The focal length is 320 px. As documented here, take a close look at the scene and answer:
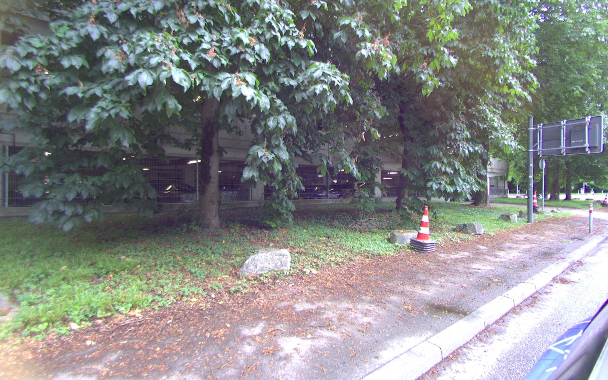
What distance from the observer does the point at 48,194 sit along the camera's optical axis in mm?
4289

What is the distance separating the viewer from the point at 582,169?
2941cm

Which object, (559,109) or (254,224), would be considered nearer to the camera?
(254,224)

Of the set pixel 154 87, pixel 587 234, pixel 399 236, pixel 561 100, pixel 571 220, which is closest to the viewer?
pixel 154 87

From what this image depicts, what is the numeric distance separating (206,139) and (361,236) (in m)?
4.15

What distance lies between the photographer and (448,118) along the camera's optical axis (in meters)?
8.72

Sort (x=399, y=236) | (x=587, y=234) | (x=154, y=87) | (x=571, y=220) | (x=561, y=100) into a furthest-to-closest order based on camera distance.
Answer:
(x=561, y=100) > (x=571, y=220) > (x=587, y=234) > (x=399, y=236) > (x=154, y=87)

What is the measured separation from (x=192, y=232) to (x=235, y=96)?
13.8 feet

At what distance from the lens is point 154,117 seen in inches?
184

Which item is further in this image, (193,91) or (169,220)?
(169,220)

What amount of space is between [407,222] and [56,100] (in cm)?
909

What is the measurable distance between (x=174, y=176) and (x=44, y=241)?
5936 mm

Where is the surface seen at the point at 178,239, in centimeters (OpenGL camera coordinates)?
(-234, -90, -603)

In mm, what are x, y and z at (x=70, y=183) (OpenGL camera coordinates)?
(-3092, 77, -4253)

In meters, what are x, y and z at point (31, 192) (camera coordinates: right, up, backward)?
(-3.53, -0.04, -4.15)

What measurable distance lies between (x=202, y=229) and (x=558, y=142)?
14.0 m

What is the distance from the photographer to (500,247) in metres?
7.76

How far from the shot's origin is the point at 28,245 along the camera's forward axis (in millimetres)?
4936

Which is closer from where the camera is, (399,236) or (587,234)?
(399,236)

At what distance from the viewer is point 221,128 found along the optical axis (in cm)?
673

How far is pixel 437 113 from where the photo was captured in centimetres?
868

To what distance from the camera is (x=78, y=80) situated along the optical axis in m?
3.67

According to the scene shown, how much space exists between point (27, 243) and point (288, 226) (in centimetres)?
523
